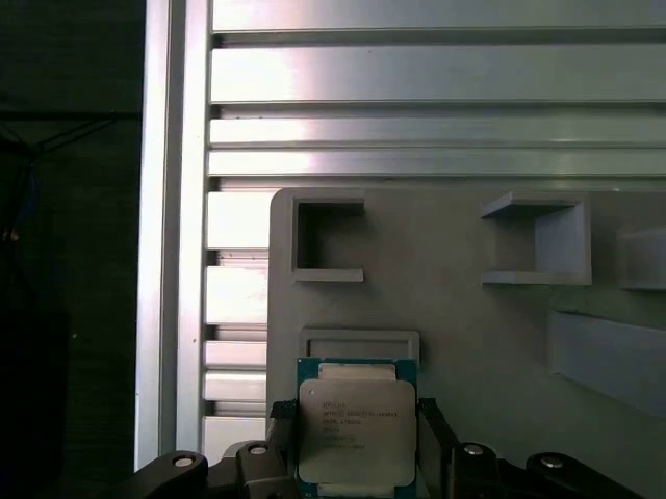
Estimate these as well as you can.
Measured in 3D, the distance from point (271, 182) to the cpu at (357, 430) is 135 mm.
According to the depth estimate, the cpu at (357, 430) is 147 mm from the camera.
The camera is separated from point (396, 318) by 209 mm.
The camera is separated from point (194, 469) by 100 mm.
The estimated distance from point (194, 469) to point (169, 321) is 134 mm.
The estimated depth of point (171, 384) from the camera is 222 mm.
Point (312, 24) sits 225 mm from the camera.
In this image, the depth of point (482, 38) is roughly 221 mm.
